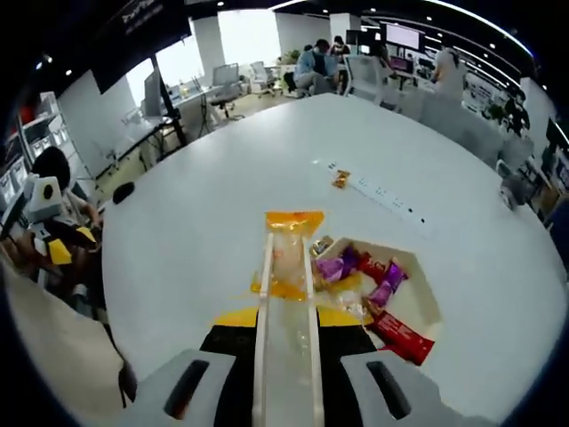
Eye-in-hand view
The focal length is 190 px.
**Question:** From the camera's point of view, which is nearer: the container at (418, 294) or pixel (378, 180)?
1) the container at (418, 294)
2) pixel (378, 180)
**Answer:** 1

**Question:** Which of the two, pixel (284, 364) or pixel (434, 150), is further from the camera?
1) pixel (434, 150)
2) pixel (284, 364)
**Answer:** 1

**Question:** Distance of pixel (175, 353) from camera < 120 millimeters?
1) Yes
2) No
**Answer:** 2

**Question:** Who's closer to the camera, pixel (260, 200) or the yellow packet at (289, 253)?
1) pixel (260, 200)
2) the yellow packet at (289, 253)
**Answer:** 2

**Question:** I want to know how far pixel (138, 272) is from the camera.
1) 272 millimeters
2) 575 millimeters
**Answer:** 1

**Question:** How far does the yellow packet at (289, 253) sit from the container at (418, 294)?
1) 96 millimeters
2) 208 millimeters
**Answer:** 2

